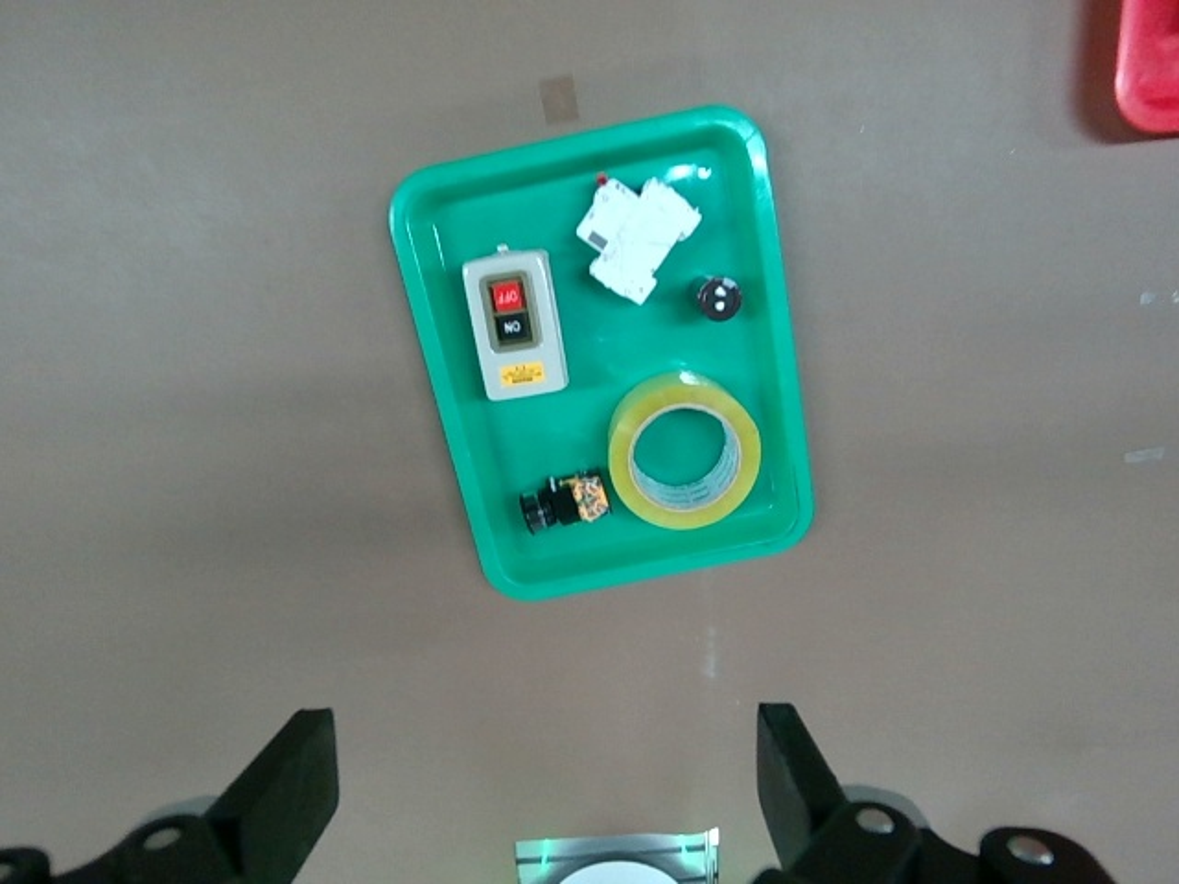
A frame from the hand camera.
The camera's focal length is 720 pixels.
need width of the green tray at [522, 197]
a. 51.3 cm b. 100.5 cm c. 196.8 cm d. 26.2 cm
d. 26.2 cm
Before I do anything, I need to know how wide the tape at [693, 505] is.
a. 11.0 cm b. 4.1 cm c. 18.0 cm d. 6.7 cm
a. 11.0 cm
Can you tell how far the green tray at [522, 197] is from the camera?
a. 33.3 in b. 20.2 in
b. 20.2 in
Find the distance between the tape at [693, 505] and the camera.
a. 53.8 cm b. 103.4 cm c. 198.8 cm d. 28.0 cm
a. 53.8 cm
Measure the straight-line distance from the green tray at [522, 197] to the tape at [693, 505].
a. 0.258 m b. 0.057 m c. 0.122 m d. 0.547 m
a. 0.258 m
